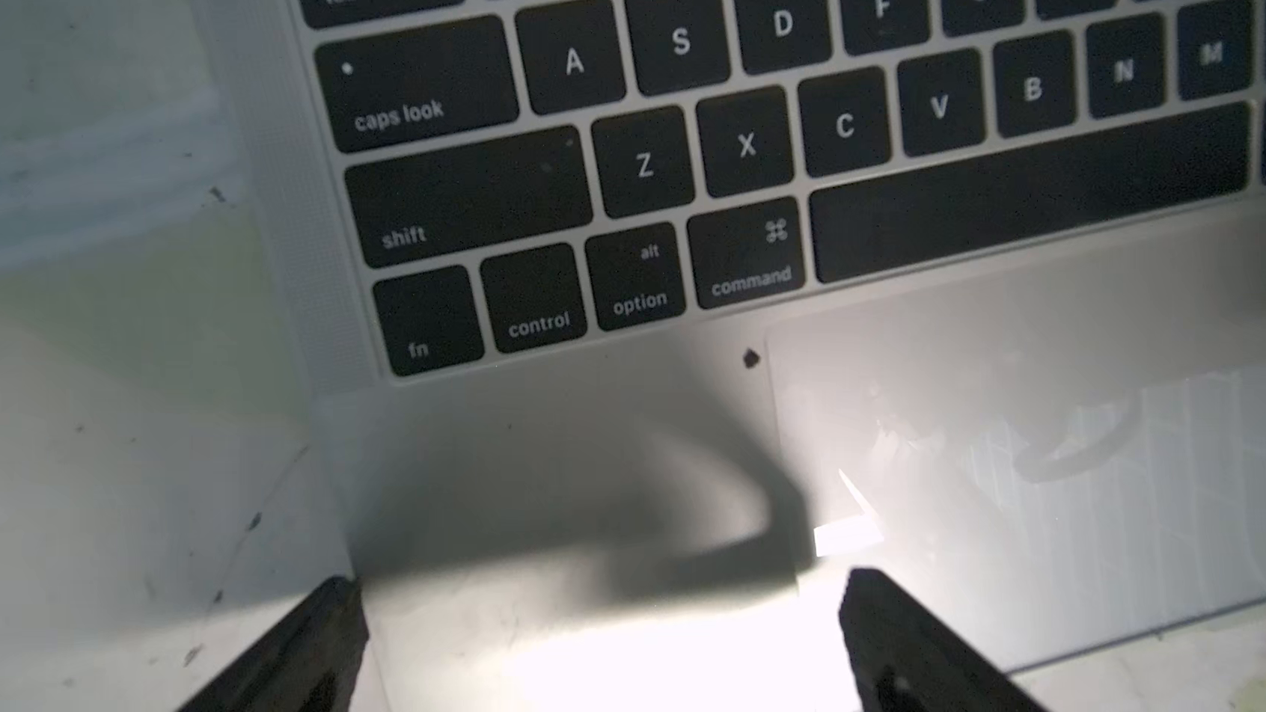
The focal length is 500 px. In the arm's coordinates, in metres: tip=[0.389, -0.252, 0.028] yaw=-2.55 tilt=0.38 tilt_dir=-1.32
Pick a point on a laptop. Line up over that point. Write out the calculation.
Laptop: at (602, 435)
Going straight down, the gripper lands at: (600, 558)
Error right in the picture ≈ 0.000 m
Error up in the picture ≈ 0.024 m
Picture right, in the arm's axes = (cos(yaw), sin(yaw)) = (cos(-2.55), sin(-2.55)) = (-0.830, -0.558)
Picture up, in the arm's axes = (-sin(yaw), cos(yaw)) = (0.558, -0.830)
Move = error right · picture right + error up · picture up = 0.000 · (-0.830, -0.558) + 0.024 · (0.558, -0.830) = (0.013, -0.020) m
New position = tip + move = (0.389, -0.252) + (0.013, -0.020) = (0.402, -0.272) m
Distance to move = √(0.013² + (-0.020)²) = 0.024 m
Lined up to begin with (within 0.02 m)? 0.024 ≥ 0.02, so no
